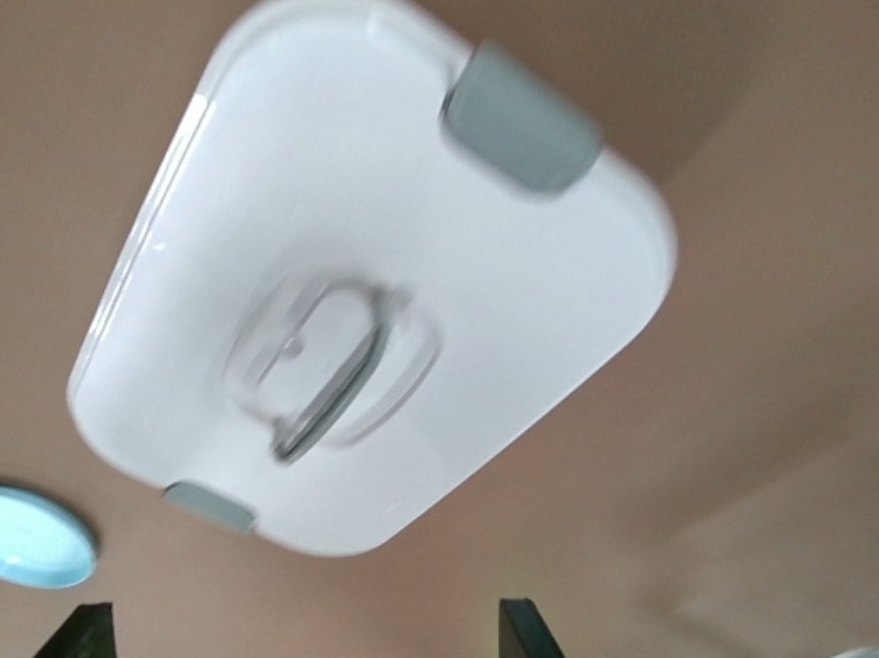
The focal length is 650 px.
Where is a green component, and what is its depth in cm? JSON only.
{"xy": [502, 111], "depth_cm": 25.4}
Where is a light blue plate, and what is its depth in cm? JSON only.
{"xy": [15, 534], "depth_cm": 77.8}
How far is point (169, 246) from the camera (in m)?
0.31
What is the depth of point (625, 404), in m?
0.55
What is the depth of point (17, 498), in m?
0.72
